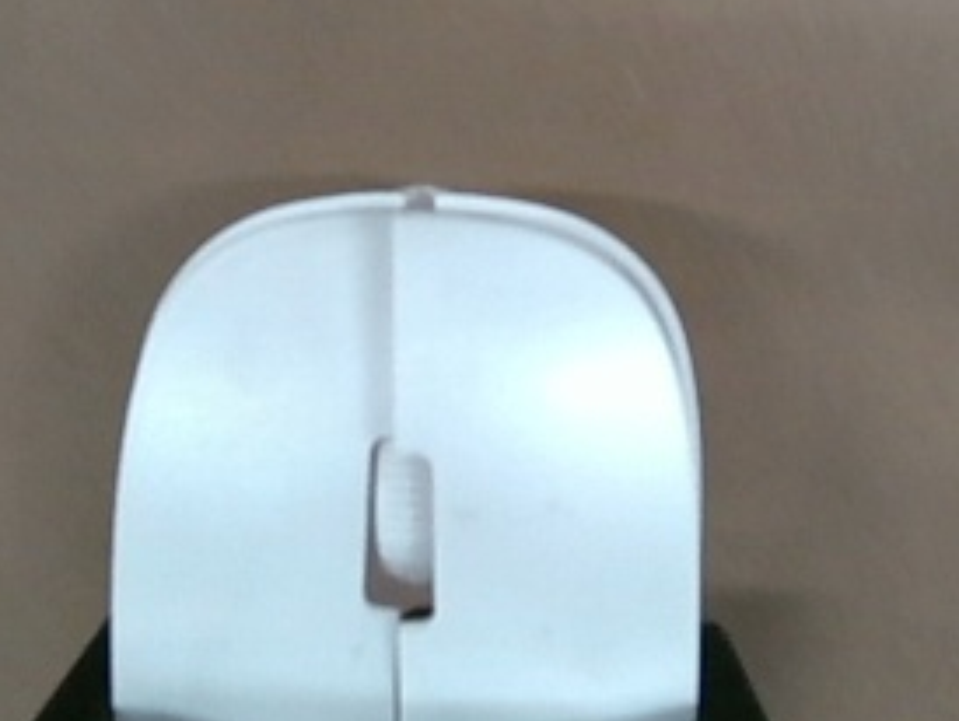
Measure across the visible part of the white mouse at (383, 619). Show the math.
True size ≈ 5.5 cm
Edge pixels: (113, 619), (698, 619)
Size in the image = 698 − 113 = 585 px
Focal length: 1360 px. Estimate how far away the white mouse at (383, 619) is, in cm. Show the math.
Depth = focal length × true size ÷ size in the image = 1360 × 5.5 ÷ 585 = 12.8 cm
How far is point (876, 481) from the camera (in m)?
0.151
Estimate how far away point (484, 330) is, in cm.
12.5
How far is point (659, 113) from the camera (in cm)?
14.4
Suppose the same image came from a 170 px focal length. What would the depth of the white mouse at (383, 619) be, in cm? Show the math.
Depth = focal length × true size ÷ size in the image = 170 × 5.5 ÷ 585 = 1.6 cm
